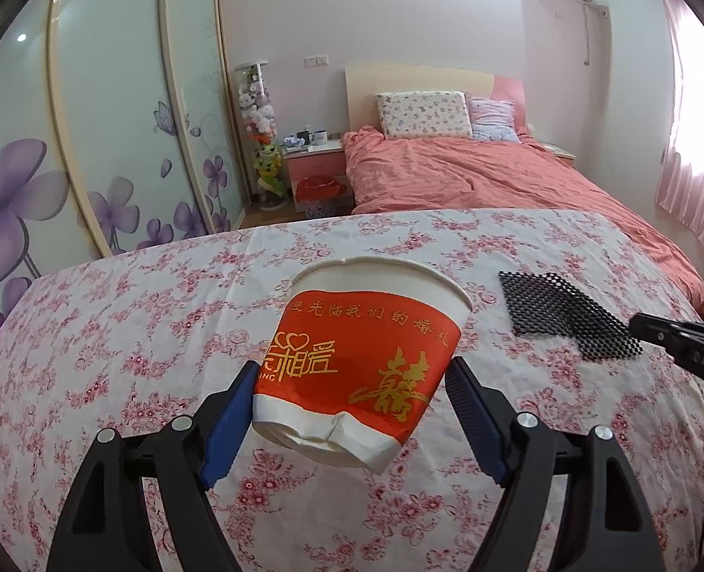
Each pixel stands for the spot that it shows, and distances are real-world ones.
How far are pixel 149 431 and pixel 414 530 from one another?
179mm

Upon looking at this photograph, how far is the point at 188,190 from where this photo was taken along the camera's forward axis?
4.330ft

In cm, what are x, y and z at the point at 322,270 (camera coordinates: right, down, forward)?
(-1.3, -0.7, 13.1)

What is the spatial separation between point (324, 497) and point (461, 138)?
213.8 cm

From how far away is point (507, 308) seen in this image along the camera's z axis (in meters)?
0.216

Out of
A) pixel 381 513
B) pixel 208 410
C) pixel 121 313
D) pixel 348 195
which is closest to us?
pixel 208 410

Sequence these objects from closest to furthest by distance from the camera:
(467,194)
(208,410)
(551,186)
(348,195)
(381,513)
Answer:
(208,410) < (381,513) < (467,194) < (551,186) < (348,195)

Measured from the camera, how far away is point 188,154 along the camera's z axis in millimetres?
1252

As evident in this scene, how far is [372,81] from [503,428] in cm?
223.6

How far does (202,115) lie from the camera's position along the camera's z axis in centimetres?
136.9

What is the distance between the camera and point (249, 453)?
0.469ft

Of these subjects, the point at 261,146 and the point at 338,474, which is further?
the point at 261,146

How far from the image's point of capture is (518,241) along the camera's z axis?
29.2cm

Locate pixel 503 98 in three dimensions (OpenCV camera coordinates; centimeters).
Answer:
(121.0, -151.2, 175.6)

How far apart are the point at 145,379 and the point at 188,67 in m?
1.782

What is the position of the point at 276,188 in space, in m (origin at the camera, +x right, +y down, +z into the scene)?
(-0.572, -0.739, 2.079)

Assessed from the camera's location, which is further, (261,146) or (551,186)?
(261,146)

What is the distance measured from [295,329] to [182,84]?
5.625 ft

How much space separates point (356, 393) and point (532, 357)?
153 mm

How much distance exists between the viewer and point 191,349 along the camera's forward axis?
207 millimetres

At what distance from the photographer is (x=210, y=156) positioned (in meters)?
1.532

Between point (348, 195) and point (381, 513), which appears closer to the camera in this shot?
point (381, 513)

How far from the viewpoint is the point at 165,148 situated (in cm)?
107.3
